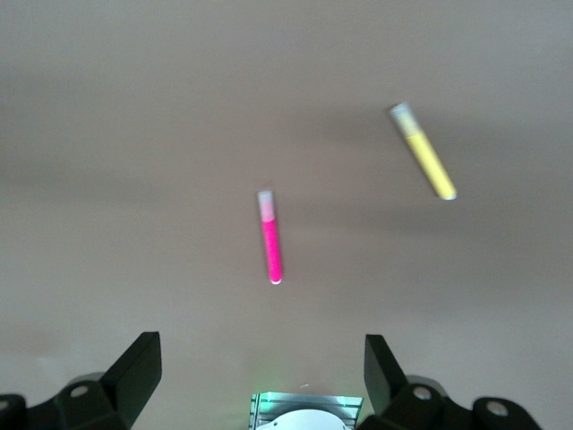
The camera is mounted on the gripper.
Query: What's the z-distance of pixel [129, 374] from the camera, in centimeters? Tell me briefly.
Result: Pixel [129, 374] lies at roughly 12.0 cm from the camera.
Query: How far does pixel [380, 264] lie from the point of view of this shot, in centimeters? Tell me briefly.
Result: The depth of pixel [380, 264] is 46.6 cm.
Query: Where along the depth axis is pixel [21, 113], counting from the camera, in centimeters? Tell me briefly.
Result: Pixel [21, 113] appears at a camera distance of 36.6 cm.
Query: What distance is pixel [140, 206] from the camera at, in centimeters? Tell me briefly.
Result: The z-distance from the camera to pixel [140, 206] is 42.1 cm.
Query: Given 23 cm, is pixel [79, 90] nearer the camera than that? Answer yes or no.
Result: no
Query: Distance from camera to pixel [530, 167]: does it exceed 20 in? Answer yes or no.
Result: no
